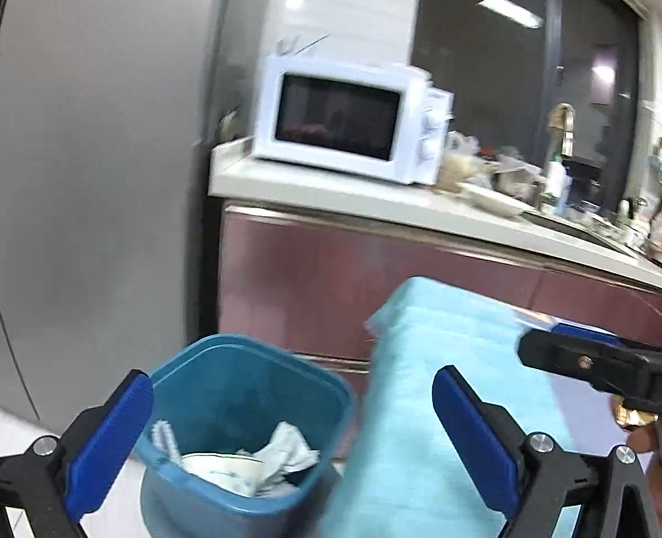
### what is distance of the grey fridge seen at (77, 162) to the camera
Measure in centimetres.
About 46.8cm

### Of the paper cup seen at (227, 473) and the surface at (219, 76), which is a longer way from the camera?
The surface at (219, 76)

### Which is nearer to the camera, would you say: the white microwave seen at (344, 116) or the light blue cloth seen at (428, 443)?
The light blue cloth

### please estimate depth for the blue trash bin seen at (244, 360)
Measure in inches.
About 15.8in

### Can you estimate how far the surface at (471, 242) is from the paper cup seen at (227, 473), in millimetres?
About 582mm

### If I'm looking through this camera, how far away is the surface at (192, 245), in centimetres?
About 59.0cm

